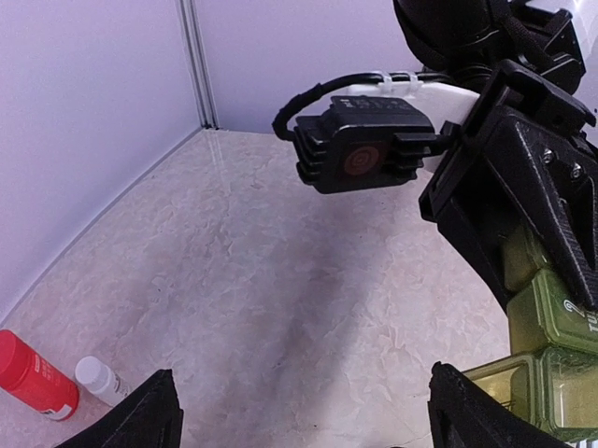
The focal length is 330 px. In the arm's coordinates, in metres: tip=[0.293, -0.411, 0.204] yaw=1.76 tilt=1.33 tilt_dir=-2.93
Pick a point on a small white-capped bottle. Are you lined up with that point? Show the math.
Small white-capped bottle: pixel (94, 375)
Spot straight below the gripper: below the image
Offset right in the image ~ -0.195 m
Offset up in the image ~ 0.054 m
Image right, in the arm's axes = (cos(yaw), sin(yaw)) = (cos(1.76), sin(1.76)) = (-0.188, 0.982)
Image up, in the arm's axes = (-sin(yaw), cos(yaw)) = (-0.982, -0.188)
Move = offset right * image right + offset up * image up = -0.195 * (-0.188, 0.982) + 0.054 * (-0.982, -0.188) = (-0.016, -0.202) m
New position = tip + move = (0.293, -0.411) + (-0.016, -0.202) = (0.277, -0.613) m
Distance to move = sqrt((-0.016)**2 + (-0.202)**2) = 0.203 m
Lined up (within 0.02 m)? 0.203 >= 0.02, so no
